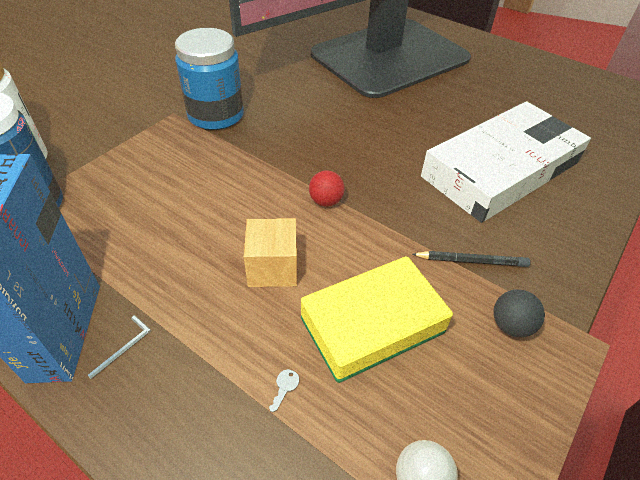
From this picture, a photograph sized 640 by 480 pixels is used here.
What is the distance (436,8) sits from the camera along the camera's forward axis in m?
2.23

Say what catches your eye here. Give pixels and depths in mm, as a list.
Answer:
- cube (270, 252): 443 mm
- sponge (373, 317): 417 mm

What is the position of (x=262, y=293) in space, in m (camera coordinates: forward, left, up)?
(0.470, 0.056, -0.052)

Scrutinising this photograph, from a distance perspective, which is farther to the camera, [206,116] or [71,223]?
[206,116]

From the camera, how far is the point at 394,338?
40.4cm

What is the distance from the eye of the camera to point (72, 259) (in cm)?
41.3

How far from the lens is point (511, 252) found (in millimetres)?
515

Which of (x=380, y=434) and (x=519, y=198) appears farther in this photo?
(x=519, y=198)

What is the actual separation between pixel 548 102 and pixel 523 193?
22.8 cm

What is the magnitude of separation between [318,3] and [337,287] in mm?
404

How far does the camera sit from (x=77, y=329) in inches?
16.48

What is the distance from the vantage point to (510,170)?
54.2 cm

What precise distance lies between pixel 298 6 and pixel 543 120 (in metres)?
0.34

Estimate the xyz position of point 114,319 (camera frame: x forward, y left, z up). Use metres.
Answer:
(0.447, 0.189, -0.073)

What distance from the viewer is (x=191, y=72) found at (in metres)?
0.58

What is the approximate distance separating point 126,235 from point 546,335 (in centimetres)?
42.9

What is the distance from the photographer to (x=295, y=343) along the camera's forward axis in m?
0.43

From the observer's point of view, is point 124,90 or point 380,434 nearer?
point 380,434
